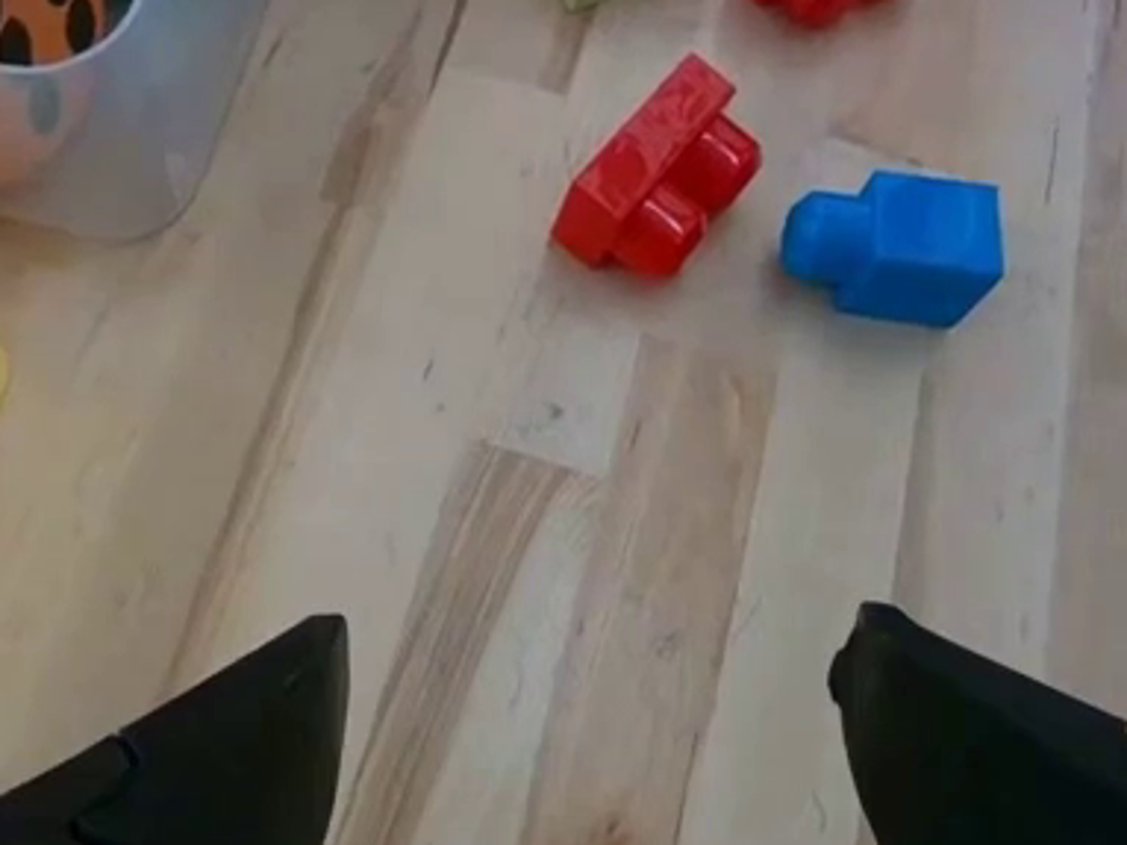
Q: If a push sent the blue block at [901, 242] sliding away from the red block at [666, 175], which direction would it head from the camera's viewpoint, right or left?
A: Right
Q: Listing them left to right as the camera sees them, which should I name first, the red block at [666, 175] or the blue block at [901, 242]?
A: The red block
